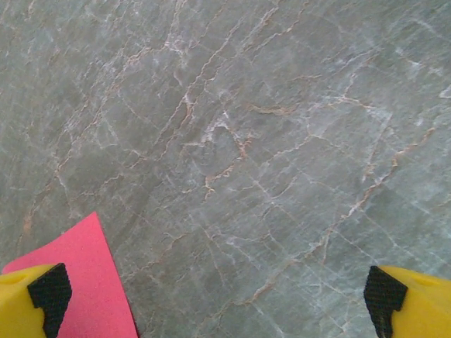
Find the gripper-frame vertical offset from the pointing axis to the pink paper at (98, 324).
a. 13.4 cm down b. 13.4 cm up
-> a. 13.4 cm down
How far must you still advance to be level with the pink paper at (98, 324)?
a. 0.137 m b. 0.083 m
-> b. 0.083 m
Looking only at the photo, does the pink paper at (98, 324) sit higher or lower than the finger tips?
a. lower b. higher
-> a. lower
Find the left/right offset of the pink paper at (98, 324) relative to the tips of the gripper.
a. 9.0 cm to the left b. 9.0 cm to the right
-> a. 9.0 cm to the left
